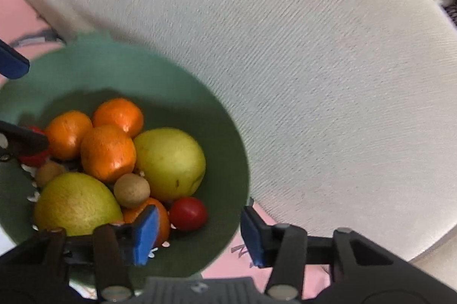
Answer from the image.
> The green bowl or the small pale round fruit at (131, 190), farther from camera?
the green bowl
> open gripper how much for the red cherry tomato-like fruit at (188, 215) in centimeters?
2.9 cm
